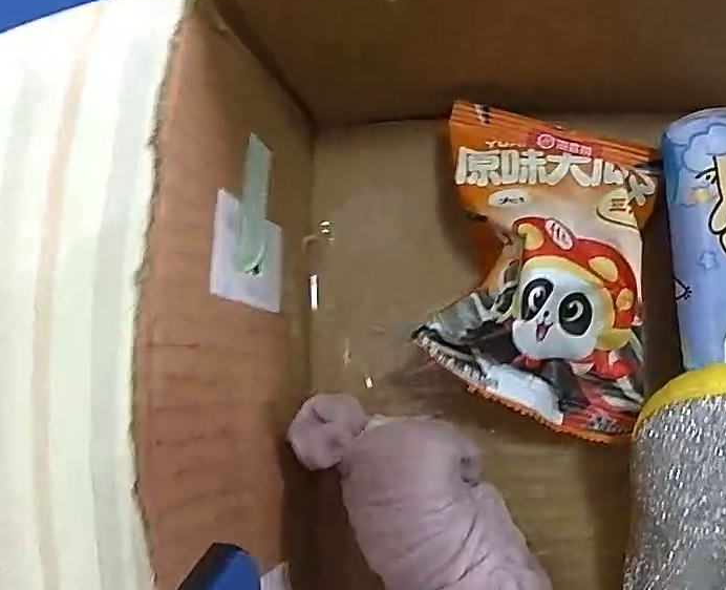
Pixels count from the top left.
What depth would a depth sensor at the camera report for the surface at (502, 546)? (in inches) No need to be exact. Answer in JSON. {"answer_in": 8}
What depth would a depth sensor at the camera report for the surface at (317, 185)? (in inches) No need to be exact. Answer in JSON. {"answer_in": 10}
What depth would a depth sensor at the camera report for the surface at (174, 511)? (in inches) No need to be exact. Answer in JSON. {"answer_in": 6}
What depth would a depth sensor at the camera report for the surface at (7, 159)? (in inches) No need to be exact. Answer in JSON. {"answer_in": 13}
